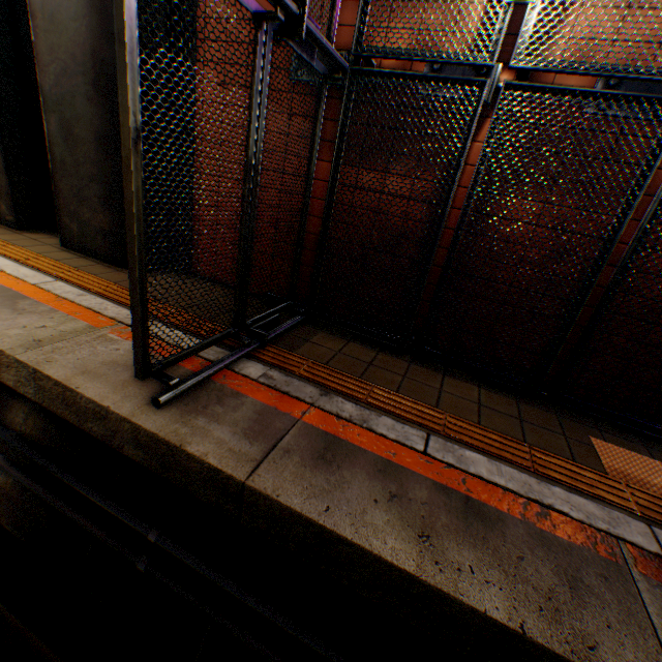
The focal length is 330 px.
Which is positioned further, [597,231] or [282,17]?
[597,231]

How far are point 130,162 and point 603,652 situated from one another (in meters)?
3.10

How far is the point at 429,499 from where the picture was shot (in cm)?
193

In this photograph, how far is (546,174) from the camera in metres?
2.80

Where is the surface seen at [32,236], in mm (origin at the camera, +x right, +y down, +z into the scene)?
(-4402, -1396, 4883)

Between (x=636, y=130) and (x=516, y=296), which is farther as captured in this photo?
(x=516, y=296)

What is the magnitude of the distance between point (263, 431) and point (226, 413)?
31cm

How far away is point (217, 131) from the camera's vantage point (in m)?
3.86

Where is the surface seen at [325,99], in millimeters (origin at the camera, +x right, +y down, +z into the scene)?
(-55, -2217, 3174)

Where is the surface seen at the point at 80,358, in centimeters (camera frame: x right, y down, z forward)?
(-189, 21, 250)

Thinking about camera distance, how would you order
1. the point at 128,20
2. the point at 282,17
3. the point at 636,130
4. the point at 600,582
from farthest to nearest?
the point at 636,130 > the point at 282,17 > the point at 600,582 > the point at 128,20

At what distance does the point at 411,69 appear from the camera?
9.68ft

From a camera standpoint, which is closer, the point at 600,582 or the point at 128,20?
the point at 128,20

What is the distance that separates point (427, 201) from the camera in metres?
2.98

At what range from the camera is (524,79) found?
8.52 ft

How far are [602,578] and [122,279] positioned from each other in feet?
16.2

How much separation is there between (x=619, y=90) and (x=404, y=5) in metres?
1.84

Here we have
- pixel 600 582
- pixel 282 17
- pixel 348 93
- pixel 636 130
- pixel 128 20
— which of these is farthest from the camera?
pixel 348 93

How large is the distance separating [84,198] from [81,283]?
4.54 ft

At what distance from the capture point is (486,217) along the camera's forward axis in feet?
9.32

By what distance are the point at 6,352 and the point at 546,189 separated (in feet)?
14.0

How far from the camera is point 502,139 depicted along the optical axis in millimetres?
2633

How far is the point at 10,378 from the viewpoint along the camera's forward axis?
2516mm
